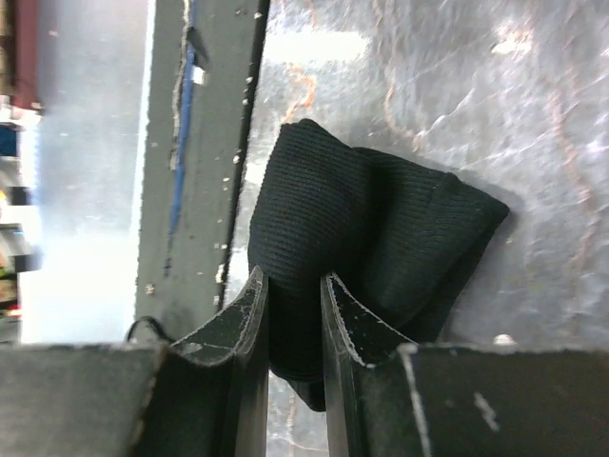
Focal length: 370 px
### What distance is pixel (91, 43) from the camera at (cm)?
It's about 35.4 centimeters away.

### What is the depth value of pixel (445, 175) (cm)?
I'd say 12.6 centimeters.

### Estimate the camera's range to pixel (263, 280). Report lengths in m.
Around 0.130 meters.

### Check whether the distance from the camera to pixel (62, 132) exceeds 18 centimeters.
yes

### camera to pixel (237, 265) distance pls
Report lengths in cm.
Approximately 22.1 centimeters.

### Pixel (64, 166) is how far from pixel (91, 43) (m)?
I'd say 0.155 meters.

